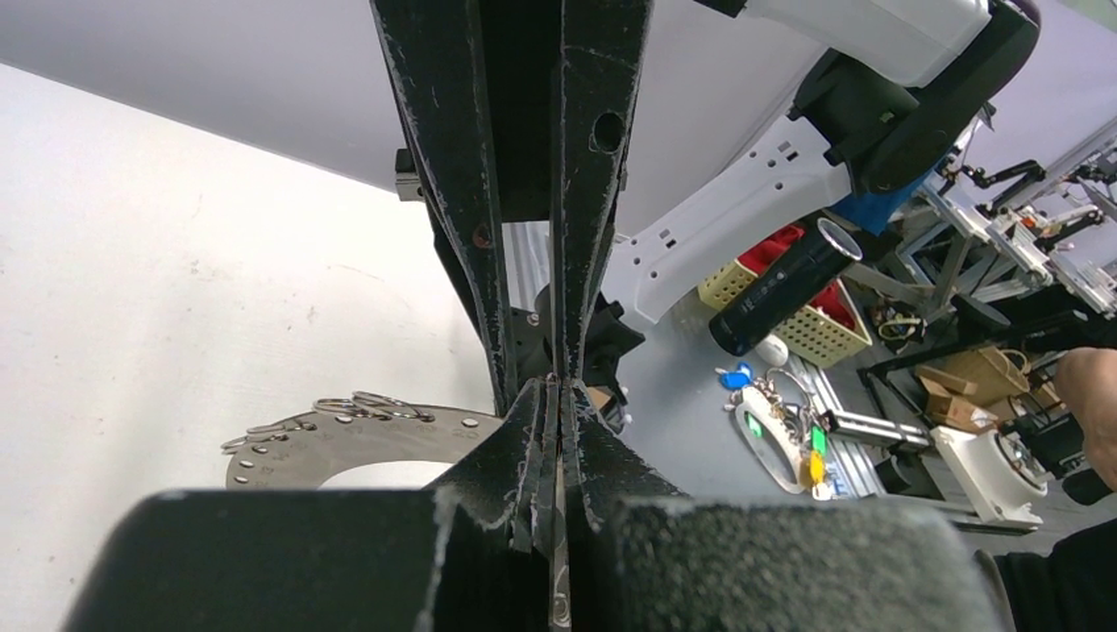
Question: Suppose the picture is rotated 270 degrees counterclockwise. Is the yellow basket at pixel (823, 342) then in the bottom or top half?
Answer: bottom

Question: If the yellow basket at pixel (823, 342) were dragged vertically to the bottom of the photo, would the bottom-left quarter contain it?
Answer: no

